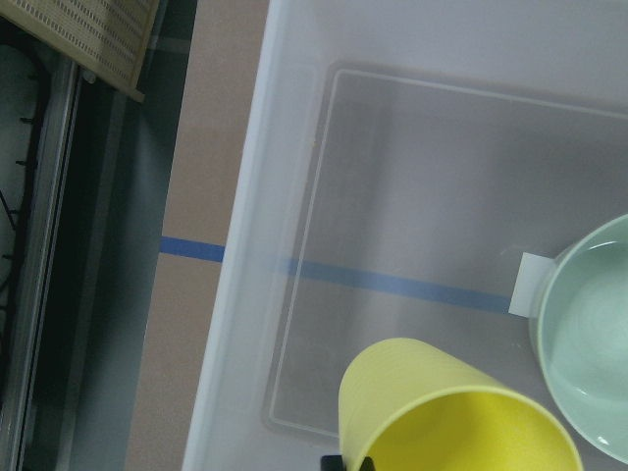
pixel (19, 214) depth from viewpoint (cm): 101
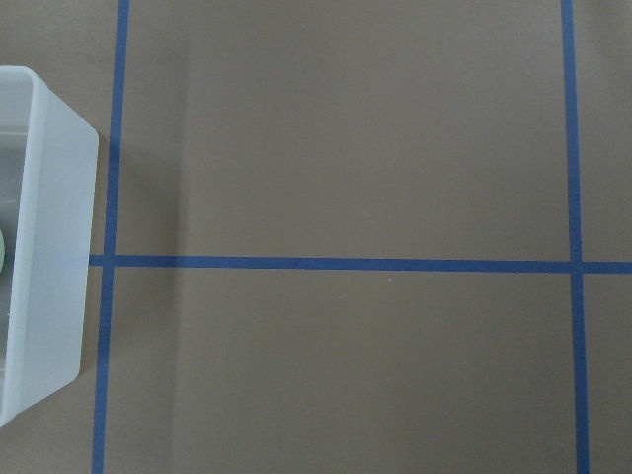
pixel (421, 434) depth from viewpoint (cm): 38
